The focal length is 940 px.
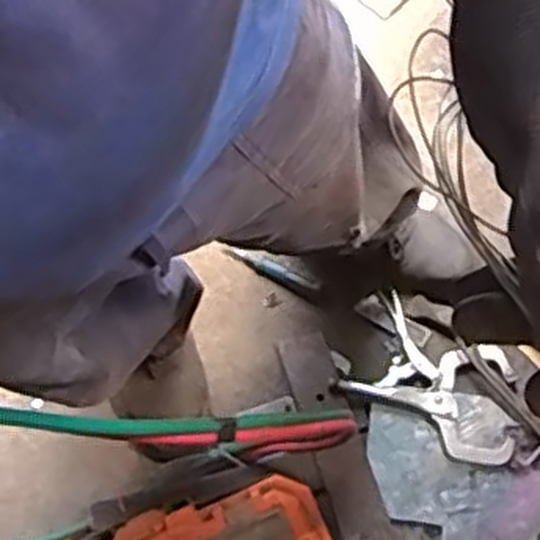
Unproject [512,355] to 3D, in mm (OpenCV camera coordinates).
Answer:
(349, 123, 1325)

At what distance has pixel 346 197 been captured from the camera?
0.806m

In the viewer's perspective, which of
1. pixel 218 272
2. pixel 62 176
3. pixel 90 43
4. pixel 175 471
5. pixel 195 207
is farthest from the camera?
pixel 218 272

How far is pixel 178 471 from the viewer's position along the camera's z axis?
1.281m

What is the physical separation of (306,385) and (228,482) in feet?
0.551

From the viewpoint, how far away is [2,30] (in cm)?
27.2

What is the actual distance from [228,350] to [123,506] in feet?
0.835

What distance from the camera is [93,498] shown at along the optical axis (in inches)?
51.17

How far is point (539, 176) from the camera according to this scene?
25.5 cm

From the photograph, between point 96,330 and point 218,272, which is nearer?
point 96,330

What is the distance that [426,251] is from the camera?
134.3cm

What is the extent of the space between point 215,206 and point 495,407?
806 millimetres

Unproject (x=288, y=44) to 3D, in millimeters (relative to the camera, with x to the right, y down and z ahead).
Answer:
(11, -139, 572)

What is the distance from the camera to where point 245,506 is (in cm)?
110.7

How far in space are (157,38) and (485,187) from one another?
3.872ft

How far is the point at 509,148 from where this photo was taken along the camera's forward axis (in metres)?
0.261

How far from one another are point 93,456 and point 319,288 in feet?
1.271

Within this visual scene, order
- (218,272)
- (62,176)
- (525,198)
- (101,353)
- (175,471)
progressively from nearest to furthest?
(525,198)
(62,176)
(101,353)
(175,471)
(218,272)

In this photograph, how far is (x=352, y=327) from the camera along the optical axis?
135.1 cm

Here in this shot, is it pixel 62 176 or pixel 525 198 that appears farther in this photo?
pixel 62 176

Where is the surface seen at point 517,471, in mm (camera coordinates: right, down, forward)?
(345, 281, 1289)

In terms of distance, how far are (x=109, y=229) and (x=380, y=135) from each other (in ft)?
1.548
